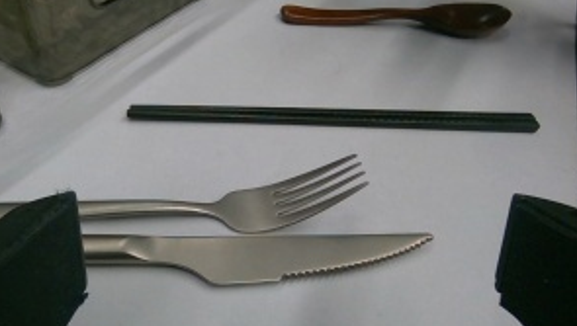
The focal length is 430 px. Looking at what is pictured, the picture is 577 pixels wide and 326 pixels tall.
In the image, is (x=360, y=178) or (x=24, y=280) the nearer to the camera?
(x=24, y=280)

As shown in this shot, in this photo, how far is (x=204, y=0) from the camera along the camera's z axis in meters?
0.309

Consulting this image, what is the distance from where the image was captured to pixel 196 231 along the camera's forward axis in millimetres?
173

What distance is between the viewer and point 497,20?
1.109ft

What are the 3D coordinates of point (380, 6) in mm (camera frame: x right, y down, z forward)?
(73, -126, 355)

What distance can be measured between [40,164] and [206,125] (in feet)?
0.264

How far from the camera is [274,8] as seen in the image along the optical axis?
320 millimetres

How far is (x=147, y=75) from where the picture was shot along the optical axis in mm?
238

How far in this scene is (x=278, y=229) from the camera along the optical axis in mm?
182

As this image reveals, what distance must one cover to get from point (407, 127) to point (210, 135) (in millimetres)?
113

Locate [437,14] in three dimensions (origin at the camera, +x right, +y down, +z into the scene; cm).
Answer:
(11.0, -11.1, 33.2)

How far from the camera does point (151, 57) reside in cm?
25.0

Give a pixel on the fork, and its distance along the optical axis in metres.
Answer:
(133, 209), 0.170 metres

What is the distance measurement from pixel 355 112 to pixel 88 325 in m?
0.173

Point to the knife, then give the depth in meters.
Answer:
(229, 260), 0.164 meters

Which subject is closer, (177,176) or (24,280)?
(24,280)

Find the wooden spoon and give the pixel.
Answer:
(394, 18)

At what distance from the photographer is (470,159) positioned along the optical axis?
241mm

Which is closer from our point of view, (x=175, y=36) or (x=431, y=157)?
(x=431, y=157)

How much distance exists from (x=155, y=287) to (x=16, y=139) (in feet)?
0.336
